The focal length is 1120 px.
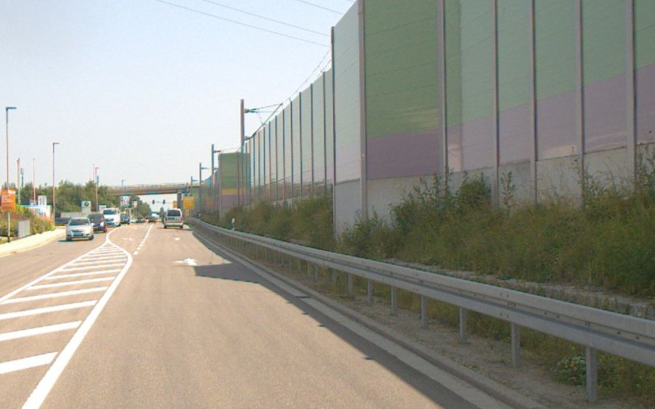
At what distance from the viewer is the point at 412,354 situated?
1281cm

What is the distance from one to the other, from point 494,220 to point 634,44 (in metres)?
5.27

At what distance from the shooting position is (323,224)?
3516 cm

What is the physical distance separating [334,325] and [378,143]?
521 inches

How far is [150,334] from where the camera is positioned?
14.2 metres

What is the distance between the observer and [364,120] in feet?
95.6

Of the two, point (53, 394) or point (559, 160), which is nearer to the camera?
point (53, 394)

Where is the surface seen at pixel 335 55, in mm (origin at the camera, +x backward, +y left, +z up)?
(-34054, -234, 4299)

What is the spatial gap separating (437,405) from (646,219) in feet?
18.3

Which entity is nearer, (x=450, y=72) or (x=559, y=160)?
(x=559, y=160)

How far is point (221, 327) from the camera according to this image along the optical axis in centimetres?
1542

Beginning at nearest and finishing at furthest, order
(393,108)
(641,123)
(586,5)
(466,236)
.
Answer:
(641,123) → (586,5) → (466,236) → (393,108)

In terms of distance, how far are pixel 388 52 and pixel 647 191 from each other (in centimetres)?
1393

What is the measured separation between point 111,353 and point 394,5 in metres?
17.5

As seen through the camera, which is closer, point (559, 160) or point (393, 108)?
point (559, 160)

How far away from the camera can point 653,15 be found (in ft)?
51.6

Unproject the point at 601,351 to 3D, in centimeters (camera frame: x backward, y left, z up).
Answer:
(-952, -226, -116)

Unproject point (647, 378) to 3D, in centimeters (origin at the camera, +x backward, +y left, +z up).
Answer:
(-999, -275, -144)

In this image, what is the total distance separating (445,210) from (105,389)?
1547 centimetres

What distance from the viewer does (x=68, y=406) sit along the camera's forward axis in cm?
896

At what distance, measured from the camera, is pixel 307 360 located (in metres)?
12.0

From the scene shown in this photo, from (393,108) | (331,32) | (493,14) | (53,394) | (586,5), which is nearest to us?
(53,394)

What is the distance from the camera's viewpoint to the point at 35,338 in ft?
45.3
